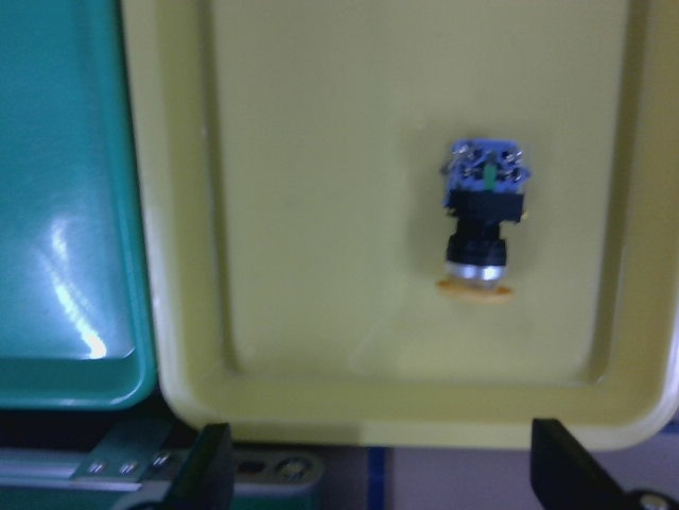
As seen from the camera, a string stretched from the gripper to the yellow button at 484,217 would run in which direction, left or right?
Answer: right
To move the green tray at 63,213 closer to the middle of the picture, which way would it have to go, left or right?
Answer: right
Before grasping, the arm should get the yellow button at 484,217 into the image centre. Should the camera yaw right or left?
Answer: right
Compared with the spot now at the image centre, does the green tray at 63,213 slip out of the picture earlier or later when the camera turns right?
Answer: earlier
